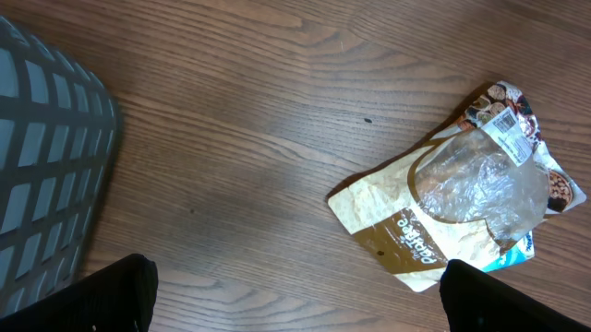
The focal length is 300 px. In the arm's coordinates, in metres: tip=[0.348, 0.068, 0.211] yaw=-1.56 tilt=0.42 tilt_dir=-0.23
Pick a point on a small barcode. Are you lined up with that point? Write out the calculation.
Small barcode: at (503, 123)
Where the gripper would land: (274, 188)
Error right in the image ≈ 0.220 m
Error up in the image ≈ 0.068 m
Image right, in the arm's axes = (cos(yaw), sin(yaw)) = (cos(-1.56), sin(-1.56)) = (0.011, -1.000)
Image up, in the arm's axes = (-sin(yaw), cos(yaw)) = (1.000, 0.011)
Move = error right × image right + error up × image up = 0.220 × (0.011, -1.000) + 0.068 × (1.000, 0.011) = (0.070, -0.219) m
New position = tip + move = (0.348, 0.068) + (0.070, -0.219) = (0.418, -0.151) m
Length of the move = √(0.070² + (-0.219)²) = 0.230 m
Lined up (within 0.02 m)? 0.230 ≥ 0.02, so no
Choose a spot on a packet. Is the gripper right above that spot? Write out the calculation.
Packet: at (454, 204)
Where the gripper would land: (274, 188)
Error right in the image ≈ 0.168 m
Error up in the image ≈ -0.010 m
Image right, in the arm's axes = (cos(yaw), sin(yaw)) = (cos(-1.56), sin(-1.56)) = (0.011, -1.000)
Image up, in the arm's axes = (-sin(yaw), cos(yaw)) = (1.000, 0.011)
Move = error right × image right + error up × image up = 0.168 × (0.011, -1.000) + (-0.010) × (1.000, 0.011) = (-0.008, -0.168) m
New position = tip + move = (0.348, 0.068) + (-0.008, -0.168) = (0.340, -0.100) m
Length of the move = √((-0.008)² + (-0.168)²) = 0.168 m
Lined up (within 0.02 m)? 0.168 ≥ 0.02, so no
